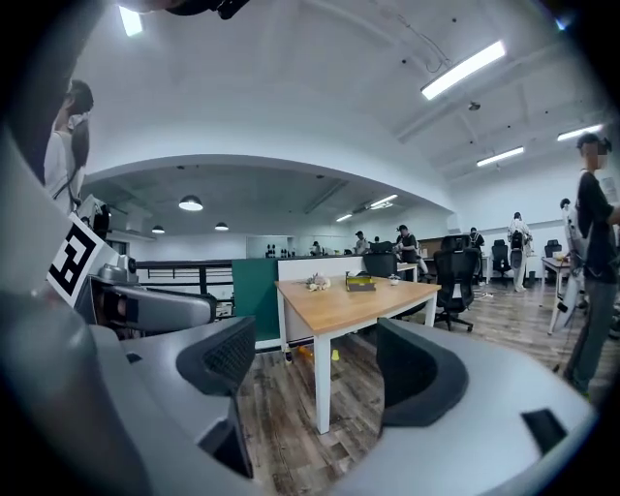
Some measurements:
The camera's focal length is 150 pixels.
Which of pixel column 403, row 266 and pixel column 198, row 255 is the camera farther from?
Pixel column 198, row 255
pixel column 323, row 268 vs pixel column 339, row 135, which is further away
Pixel column 339, row 135
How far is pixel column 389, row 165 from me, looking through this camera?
230 centimeters
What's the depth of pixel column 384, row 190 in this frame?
241 centimeters
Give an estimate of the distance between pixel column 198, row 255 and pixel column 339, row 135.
575 centimeters
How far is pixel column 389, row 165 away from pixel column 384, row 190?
50 centimeters
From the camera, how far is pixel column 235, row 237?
521 centimeters
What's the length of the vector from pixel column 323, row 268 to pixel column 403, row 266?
171 centimeters
